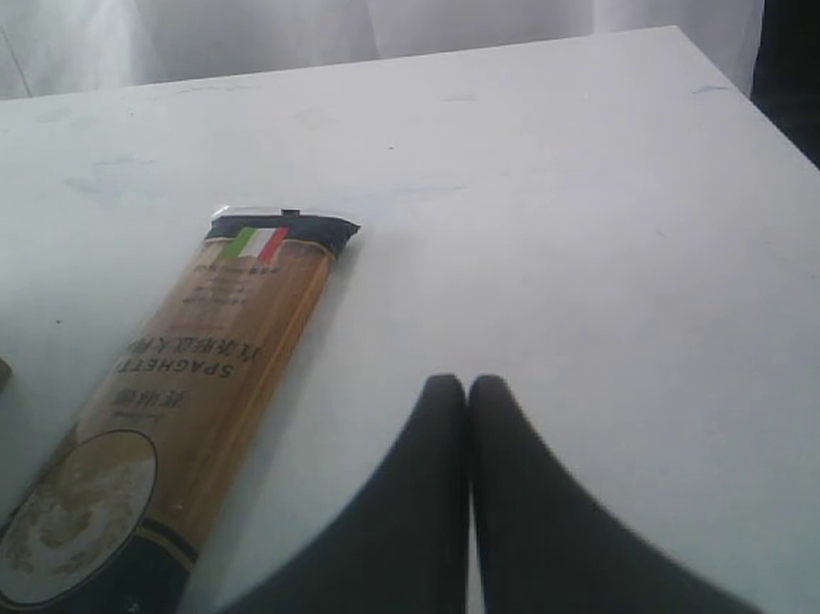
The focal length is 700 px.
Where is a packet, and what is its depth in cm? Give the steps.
Location: (199, 373)
Edge pixels: (104, 383), (244, 450)
Apparent size = √((244 − 104)² + (450 − 383)²) = 155 px
True size ≈ 7.5 cm
Distance from the camera = focal length × true size / apparent size = 700 × 7.5 / 155 = 33.9 cm
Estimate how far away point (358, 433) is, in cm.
32.9
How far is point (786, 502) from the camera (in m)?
0.28
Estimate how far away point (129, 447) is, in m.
0.29
